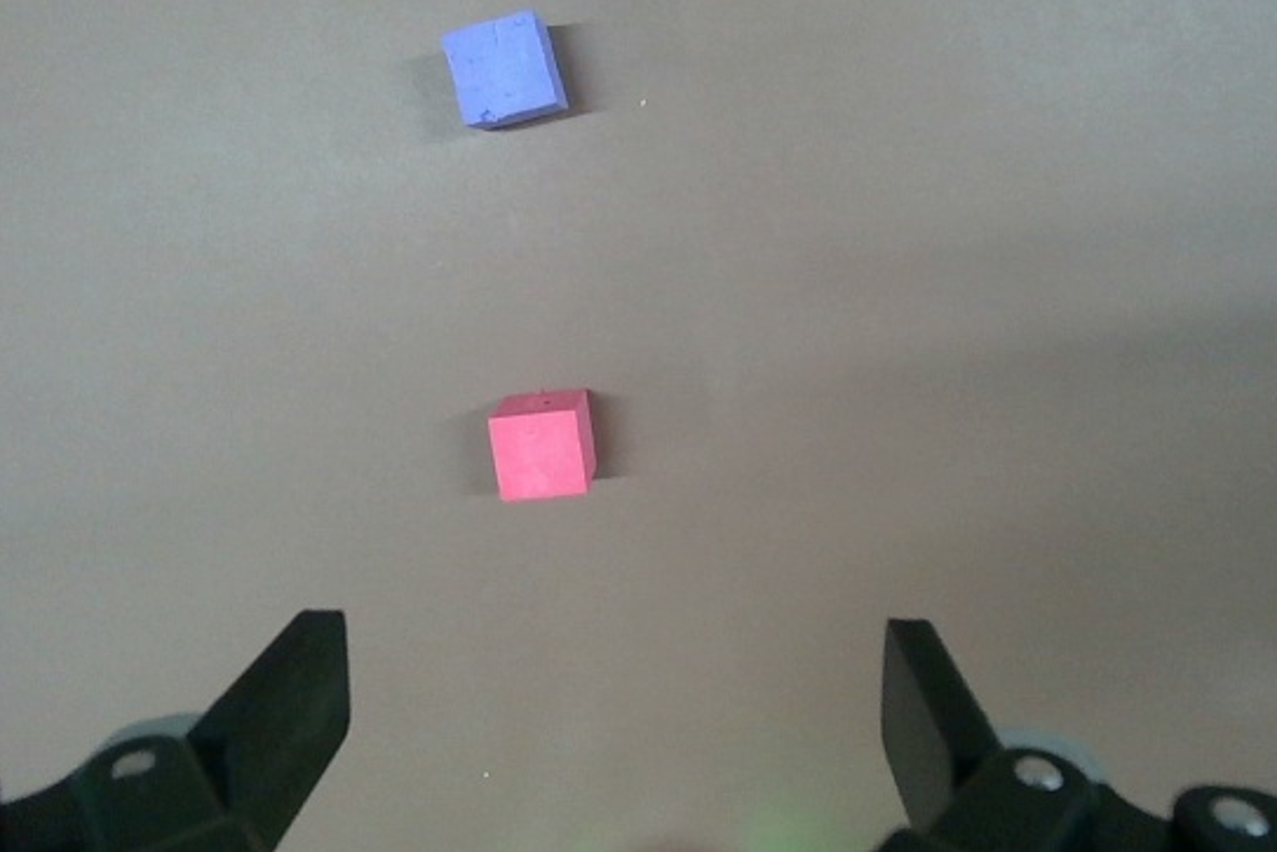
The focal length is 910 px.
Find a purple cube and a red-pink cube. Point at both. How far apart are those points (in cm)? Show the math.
Purple cube: pixel (503, 69), depth ≈ 57.2 cm
Red-pink cube: pixel (543, 449), depth ≈ 61.3 cm
Gap across the image ≈ 24.5 cm
Depth gap = 61.3 − 57.2 = 4.1 cm
Straight-line distance = √(gap across the image² + depth gap²) = √(24.5² + 4.1²) = 24.8 cm
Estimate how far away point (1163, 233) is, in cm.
63.9
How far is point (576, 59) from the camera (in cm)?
62.7
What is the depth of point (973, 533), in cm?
67.9
